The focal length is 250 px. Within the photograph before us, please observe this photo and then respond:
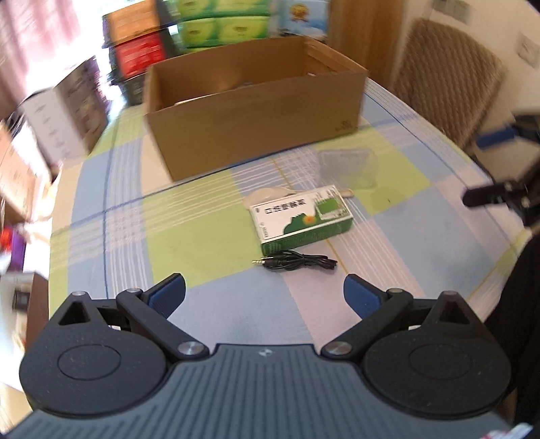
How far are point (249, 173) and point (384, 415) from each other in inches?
14.45

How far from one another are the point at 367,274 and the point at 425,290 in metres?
0.08

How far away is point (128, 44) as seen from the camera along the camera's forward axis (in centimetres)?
40.7

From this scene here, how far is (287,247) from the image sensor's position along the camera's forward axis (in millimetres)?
292

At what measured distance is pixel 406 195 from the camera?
0.34 metres

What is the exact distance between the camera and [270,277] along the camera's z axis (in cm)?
28.1

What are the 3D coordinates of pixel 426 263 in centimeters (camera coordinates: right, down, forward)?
(20.9, 6.3, 27.3)

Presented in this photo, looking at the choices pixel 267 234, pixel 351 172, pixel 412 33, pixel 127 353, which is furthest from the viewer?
pixel 412 33

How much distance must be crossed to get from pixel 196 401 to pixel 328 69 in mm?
518

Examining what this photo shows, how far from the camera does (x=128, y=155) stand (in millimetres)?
424

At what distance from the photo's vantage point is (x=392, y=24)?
28.44 inches

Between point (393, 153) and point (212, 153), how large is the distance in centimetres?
31.0

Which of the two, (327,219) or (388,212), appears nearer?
(327,219)

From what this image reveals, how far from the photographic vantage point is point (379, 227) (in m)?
0.31

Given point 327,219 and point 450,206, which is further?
point 450,206

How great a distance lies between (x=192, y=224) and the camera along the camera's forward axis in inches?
13.03

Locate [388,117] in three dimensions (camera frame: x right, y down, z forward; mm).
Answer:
(266, -209, 465)

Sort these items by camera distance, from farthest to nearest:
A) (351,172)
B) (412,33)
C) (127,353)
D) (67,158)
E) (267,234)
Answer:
(412,33) → (67,158) → (351,172) → (267,234) → (127,353)

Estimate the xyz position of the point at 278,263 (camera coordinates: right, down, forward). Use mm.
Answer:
(15, 55, 279)

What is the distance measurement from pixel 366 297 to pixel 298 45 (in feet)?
1.74

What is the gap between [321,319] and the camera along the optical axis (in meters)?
0.25

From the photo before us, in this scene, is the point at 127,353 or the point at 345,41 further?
the point at 345,41

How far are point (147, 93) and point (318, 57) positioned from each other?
33.5 centimetres
